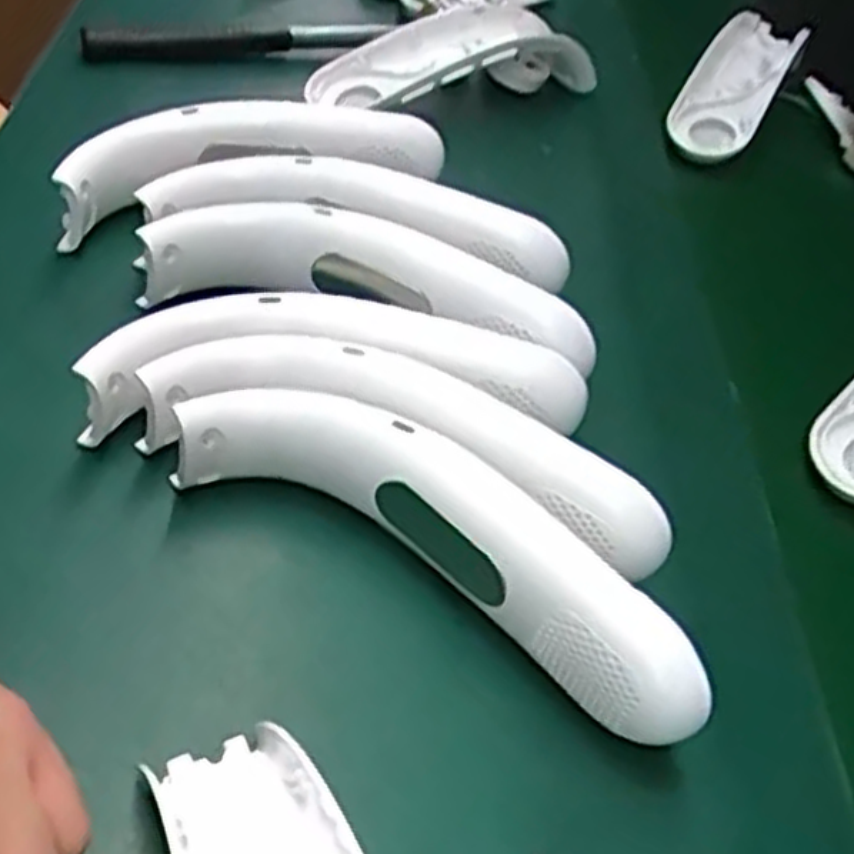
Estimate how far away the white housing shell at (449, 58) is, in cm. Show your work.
Edges: (303, 88), (594, 67)
Actual span ≈ 17.9 cm
Span in the image = sqrt((594 - 303)^2 + (88 - 67)^2) = 292 px
Focal length ≈ 1010 px
Distance = focal length * actual span / span in the image = 1010 * 17.9 / 292 = 61.9 cm
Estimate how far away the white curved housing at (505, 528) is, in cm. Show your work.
Edges: (175, 409), (711, 712)
Actual span ≈ 21.9 cm
Span in the image = sqrt((711 - 175)^2 + (712 - 409)^2) = 616 px
Distance = focal length * actual span / span in the image = 1010 * 21.9 / 616 = 35.9 cm
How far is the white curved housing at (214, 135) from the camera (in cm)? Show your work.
Edges: (60, 196), (428, 123)
Actual span ≈ 18.8 cm
Span in the image = sqrt((428 - 60)^2 + (196 - 123)^2) = 375 px
Distance = focal length * actual span / span in the image = 1010 * 18.8 / 375 = 50.6 cm
